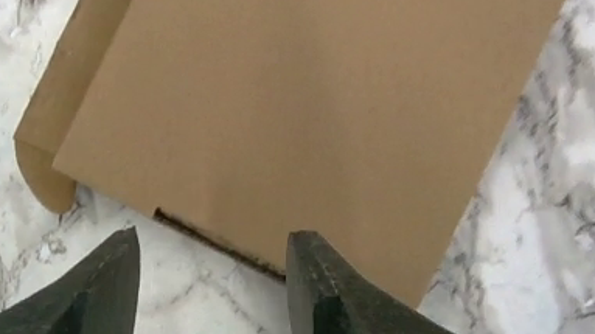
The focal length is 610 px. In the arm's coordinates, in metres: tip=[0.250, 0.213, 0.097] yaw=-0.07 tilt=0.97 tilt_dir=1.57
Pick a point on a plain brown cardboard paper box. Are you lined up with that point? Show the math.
Plain brown cardboard paper box: pixel (305, 34)
Going straight down, the gripper lands at: (235, 234)
Gap right in the image ≈ 0.023 m
Gap up in the image ≈ 0.066 m
Image right, in the arm's axes = (cos(yaw), sin(yaw)) = (cos(-0.07), sin(-0.07)) = (0.998, -0.070)
Image up, in the arm's axes = (-sin(yaw), cos(yaw)) = (0.070, 0.998)
Move = gap right × image right + gap up × image up = 0.023 × (0.998, -0.070) + 0.066 × (0.070, 0.998) = (0.028, 0.064) m
Goal = tip + move = (0.250, 0.213) + (0.028, 0.064) = (0.278, 0.277) m
Length of the move = √(0.028² + 0.064²) = 0.070 m
Lined up (within 0.02 m)? 0.070 ≥ 0.02, so no
